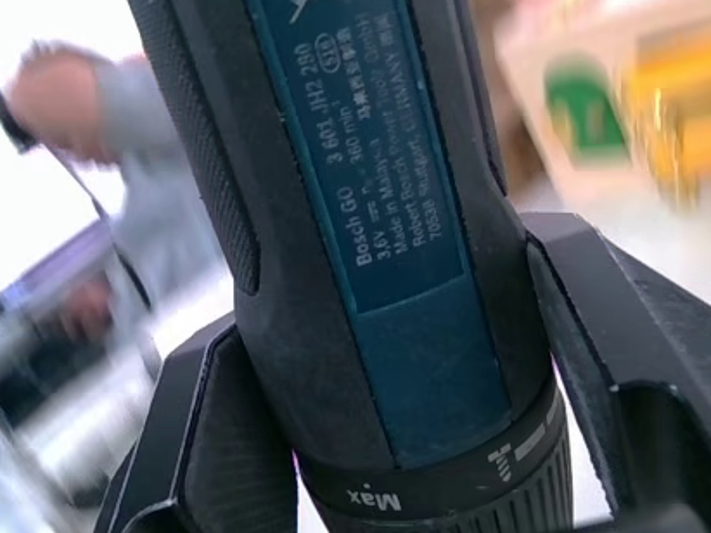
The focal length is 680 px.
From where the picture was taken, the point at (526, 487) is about 8.3 cm away.
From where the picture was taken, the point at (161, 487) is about 6.2 cm away.
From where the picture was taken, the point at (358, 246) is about 6.6 cm away.
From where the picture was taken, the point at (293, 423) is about 7.8 cm away.
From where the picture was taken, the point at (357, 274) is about 6.7 cm away.
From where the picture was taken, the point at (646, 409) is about 5.9 cm away.
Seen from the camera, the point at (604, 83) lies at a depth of 40.1 cm.
